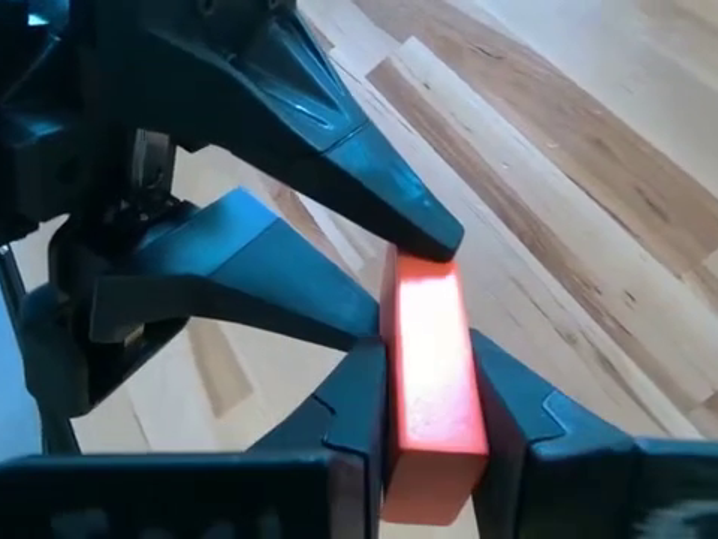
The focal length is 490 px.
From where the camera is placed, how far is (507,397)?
73mm

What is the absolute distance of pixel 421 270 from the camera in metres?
0.106

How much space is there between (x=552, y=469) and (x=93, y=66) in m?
0.104

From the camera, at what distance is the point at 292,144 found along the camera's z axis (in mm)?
100

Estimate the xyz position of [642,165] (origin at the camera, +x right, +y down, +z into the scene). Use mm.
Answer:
(151, -55, 253)

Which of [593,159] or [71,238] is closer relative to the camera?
[71,238]

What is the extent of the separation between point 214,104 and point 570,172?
22.3cm

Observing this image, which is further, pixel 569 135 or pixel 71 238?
pixel 569 135

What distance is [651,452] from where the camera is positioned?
0.037m

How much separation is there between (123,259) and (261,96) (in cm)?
5.4

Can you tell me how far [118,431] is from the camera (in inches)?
12.62

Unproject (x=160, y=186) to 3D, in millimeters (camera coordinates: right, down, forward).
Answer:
(-52, -22, 130)

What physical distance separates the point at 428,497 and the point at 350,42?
33.3 cm

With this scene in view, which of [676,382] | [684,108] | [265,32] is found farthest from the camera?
[684,108]

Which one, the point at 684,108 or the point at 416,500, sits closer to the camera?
the point at 416,500

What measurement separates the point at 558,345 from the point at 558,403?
0.187 meters

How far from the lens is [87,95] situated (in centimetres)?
9.9

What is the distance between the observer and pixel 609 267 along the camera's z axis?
9.67 inches

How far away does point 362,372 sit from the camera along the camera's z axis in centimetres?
8.4

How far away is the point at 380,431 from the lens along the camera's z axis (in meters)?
0.077

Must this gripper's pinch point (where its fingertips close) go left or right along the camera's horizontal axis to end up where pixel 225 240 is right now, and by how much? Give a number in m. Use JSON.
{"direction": "left", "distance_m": 0.047}

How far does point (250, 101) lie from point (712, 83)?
0.885 feet

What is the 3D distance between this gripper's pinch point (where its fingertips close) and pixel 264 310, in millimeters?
39

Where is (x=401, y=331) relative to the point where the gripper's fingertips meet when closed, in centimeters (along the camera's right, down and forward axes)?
(-0.5, -0.8, -1.8)

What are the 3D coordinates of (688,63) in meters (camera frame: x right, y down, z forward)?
(0.180, -0.112, 0.259)

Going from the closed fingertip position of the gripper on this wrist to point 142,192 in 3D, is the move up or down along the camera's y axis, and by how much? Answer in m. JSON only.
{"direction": "up", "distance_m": 0.039}

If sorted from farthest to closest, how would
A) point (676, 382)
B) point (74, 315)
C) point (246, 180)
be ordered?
point (246, 180), point (676, 382), point (74, 315)
